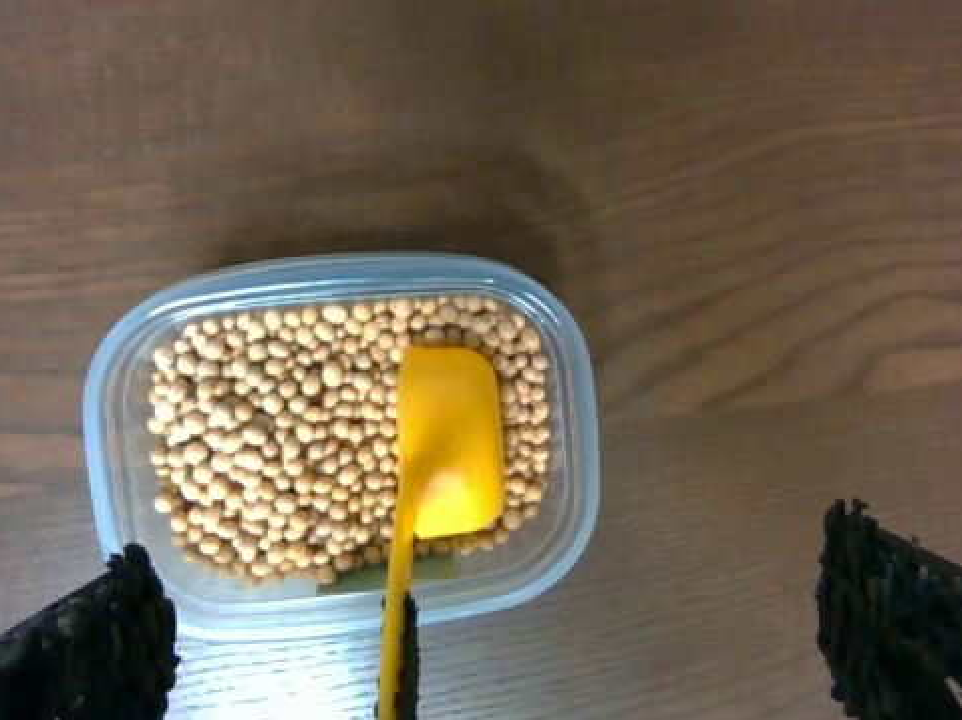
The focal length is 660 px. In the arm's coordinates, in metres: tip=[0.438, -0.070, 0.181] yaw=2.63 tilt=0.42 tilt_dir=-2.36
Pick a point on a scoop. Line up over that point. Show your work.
Scoop: pixel (447, 403)
Going straight down, the gripper lands at: (427, 459)
Gap right in the image ≈ 0.007 m
Gap up in the image ≈ 0.018 m
Image right, in the arm's axes = (cos(yaw), sin(yaw)) = (cos(2.63), sin(2.63)) = (-0.872, 0.490)
Image up, in the arm's axes = (-sin(yaw), cos(yaw)) = (-0.490, -0.872)
Move = gap right * image right + gap up * image up = 0.007 * (-0.872, 0.490) + 0.018 * (-0.490, -0.872) = (-0.015, -0.012) m
Target = tip + move = (0.438, -0.070) + (-0.015, -0.012) = (0.423, -0.082) m
Distance to move = sqrt((-0.015)^2 + (-0.012)^2) = 0.019 m
Lined up before the move (within 0.02 m)? 0.019 < 0.02, so yes
